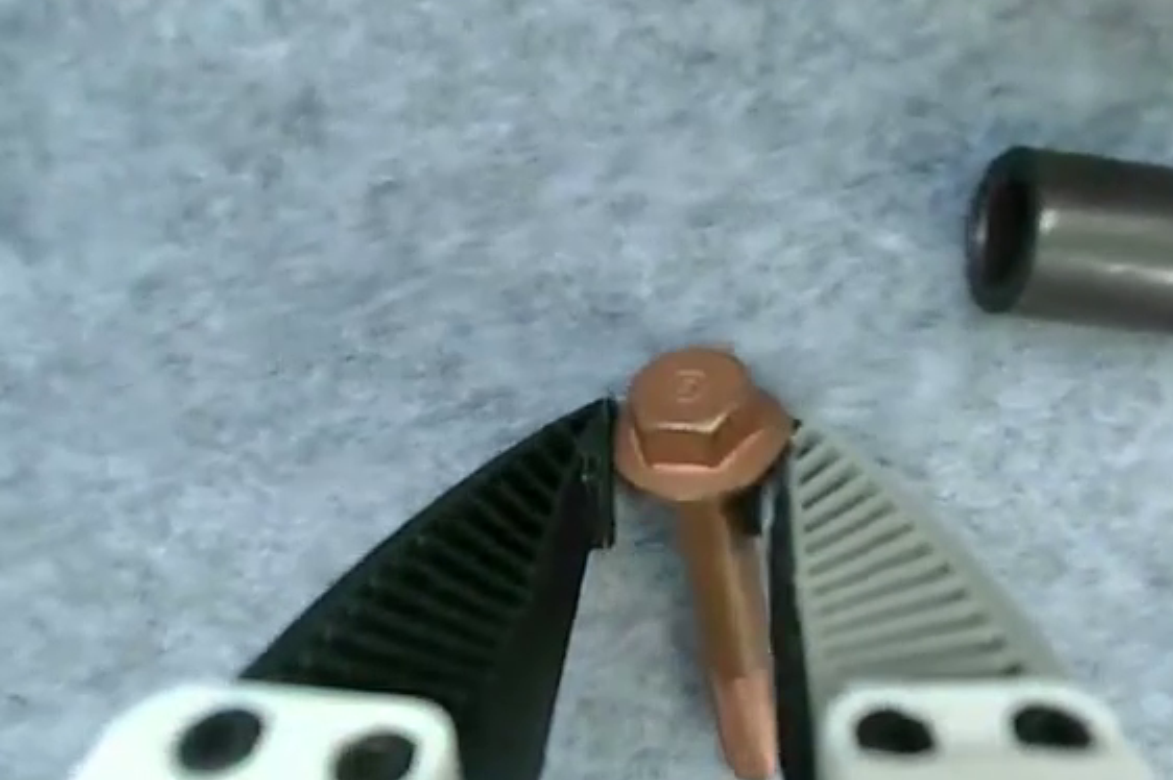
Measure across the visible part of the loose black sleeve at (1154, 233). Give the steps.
Physical span ≈ 1.9 cm
Edges: (1143, 328), (1163, 167)
Span in pixels = sqrt((1163 - 1143)^2 + (328 - 167)^2) = 162 px
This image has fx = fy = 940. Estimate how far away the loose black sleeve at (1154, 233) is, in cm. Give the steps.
Distance from the camera = focal length * physical span / span in pixels = 940 * 1.9 / 162 = 11.0 cm
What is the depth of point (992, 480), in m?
0.140
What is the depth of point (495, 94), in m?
0.115
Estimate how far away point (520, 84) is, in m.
0.115
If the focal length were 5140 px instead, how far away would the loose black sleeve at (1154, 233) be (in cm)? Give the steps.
Distance from the camera = focal length * physical span / span in pixels = 5140 * 1.9 / 162 = 60.3 cm
